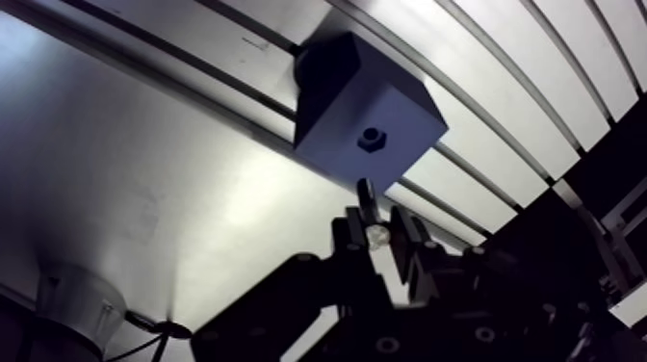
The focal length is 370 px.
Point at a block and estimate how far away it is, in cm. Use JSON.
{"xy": [394, 100], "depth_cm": 21.6}
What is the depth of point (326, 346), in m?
0.091
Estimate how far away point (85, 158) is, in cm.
31.8
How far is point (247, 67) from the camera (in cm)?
27.6
